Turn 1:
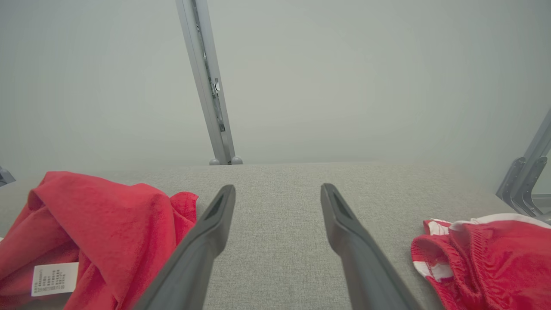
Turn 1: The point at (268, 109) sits 657 mm from the camera.
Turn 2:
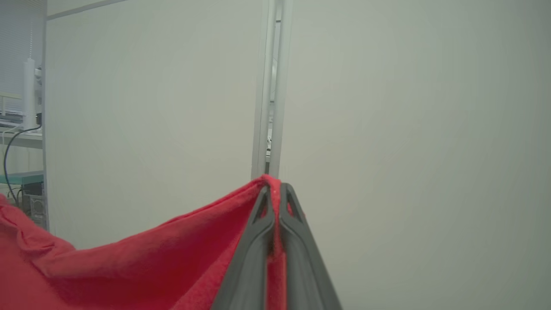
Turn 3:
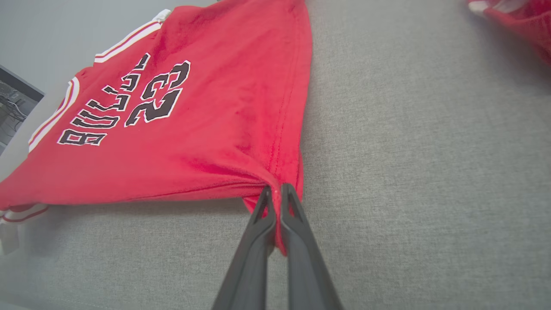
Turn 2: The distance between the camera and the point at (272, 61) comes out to 545 mm.
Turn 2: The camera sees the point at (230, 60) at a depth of 584 mm.
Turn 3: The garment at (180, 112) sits 203 mm from the camera.
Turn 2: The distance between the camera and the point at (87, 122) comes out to 809 mm.
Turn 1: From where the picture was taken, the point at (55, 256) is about 183 mm away.
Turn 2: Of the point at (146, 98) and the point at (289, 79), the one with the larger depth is the point at (146, 98).
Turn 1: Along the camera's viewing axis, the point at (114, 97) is 662 mm out.
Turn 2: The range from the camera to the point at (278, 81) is 551 mm.
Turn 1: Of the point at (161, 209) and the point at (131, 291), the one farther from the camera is the point at (161, 209).
